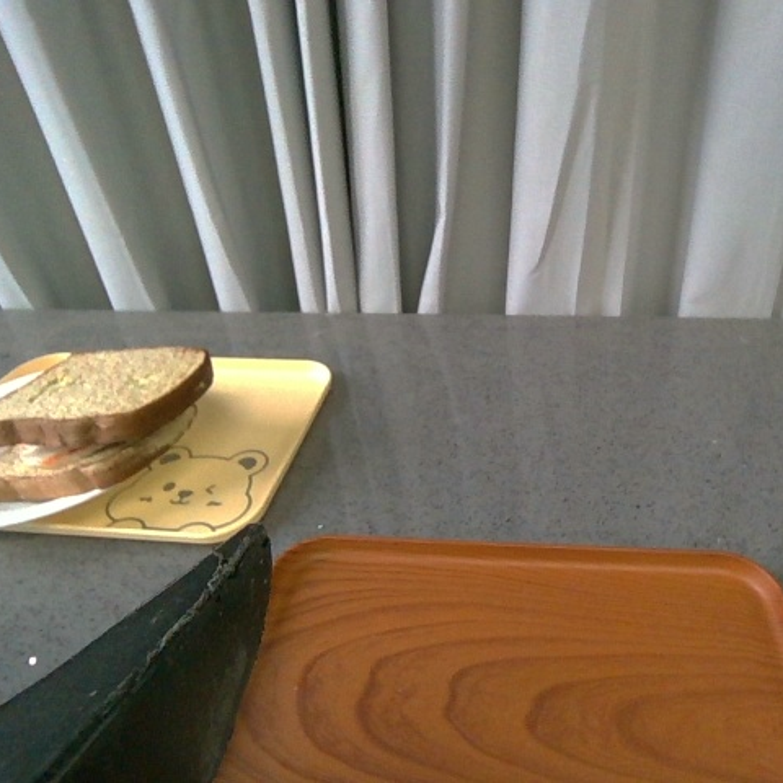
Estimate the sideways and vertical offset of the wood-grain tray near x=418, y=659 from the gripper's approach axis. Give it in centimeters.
Left by 4.5 centimeters, then down by 22.8 centimeters.
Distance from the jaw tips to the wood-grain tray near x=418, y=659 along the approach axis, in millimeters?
157 millimeters.
